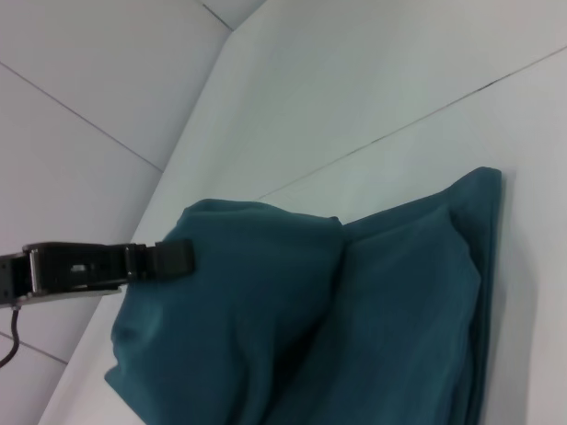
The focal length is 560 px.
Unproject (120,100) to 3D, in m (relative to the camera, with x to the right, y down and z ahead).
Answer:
(-0.298, -0.204, 1.026)

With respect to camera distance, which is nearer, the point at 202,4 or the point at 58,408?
the point at 58,408

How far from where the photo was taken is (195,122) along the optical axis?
106.0 centimetres

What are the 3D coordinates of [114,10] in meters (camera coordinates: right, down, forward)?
(-0.313, -0.375, 1.046)

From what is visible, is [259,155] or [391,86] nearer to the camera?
[391,86]

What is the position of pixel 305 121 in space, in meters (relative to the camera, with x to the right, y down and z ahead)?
(0.025, -0.106, 0.650)

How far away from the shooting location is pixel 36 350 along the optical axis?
0.86 m

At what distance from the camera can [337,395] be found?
35.4cm

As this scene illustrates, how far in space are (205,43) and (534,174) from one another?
3.107 feet

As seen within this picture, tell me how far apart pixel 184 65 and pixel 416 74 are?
0.71m

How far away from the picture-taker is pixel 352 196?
1.571 ft

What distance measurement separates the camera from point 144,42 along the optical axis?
1.08 meters

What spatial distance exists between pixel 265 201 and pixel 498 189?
30.6cm

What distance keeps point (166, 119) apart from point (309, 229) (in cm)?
75.3

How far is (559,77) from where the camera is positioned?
1.187 feet

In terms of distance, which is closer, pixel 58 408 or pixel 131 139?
pixel 58 408

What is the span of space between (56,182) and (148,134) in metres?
0.20

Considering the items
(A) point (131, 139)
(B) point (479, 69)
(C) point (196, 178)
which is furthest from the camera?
(A) point (131, 139)

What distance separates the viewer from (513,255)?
0.32 meters

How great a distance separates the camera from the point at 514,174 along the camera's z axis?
34.8 cm

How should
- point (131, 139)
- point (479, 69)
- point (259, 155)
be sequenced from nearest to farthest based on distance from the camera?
1. point (479, 69)
2. point (259, 155)
3. point (131, 139)

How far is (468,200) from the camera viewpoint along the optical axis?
36.5cm

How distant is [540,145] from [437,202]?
0.247 feet
